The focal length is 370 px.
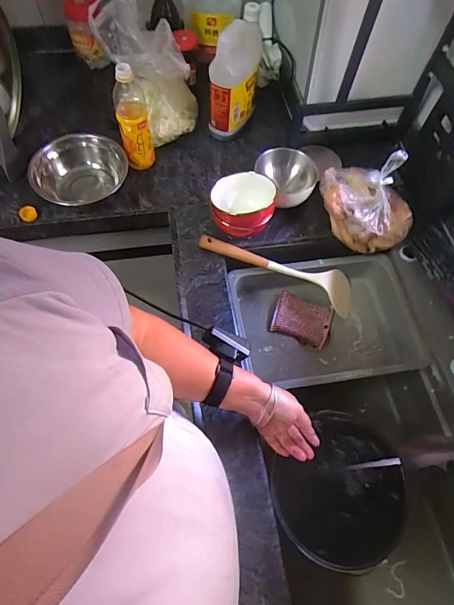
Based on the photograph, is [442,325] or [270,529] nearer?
[270,529]

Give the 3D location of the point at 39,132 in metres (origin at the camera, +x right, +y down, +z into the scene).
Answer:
(-0.479, -0.435, 0.937)

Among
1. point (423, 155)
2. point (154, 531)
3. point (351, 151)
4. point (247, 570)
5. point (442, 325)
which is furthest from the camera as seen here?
point (351, 151)

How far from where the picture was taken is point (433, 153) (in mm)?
736

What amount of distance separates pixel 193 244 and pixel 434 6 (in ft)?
2.22

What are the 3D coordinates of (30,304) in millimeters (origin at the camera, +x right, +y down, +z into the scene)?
(-134, 2, 248)

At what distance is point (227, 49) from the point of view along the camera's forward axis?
29.44 inches

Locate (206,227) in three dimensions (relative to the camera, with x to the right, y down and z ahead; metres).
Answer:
(-0.043, -0.157, 0.764)

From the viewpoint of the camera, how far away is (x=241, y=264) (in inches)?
29.32

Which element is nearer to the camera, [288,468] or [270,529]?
[270,529]

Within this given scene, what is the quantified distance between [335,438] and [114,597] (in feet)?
1.61

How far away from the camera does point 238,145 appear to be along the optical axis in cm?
90.9

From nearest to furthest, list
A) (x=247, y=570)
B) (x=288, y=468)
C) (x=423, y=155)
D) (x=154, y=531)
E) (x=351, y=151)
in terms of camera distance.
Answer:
(x=154, y=531) < (x=247, y=570) < (x=288, y=468) < (x=423, y=155) < (x=351, y=151)

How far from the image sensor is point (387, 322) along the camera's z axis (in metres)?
0.78

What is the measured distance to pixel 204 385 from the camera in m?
0.49

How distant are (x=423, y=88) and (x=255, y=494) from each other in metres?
0.91

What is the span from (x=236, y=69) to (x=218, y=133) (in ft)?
0.49

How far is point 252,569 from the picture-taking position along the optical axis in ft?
1.63

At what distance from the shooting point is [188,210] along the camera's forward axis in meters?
0.79

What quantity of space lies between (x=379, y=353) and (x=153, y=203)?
0.57m

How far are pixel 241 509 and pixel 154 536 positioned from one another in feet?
0.98

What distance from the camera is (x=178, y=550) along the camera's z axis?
0.28 meters

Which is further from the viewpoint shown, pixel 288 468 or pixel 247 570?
pixel 288 468
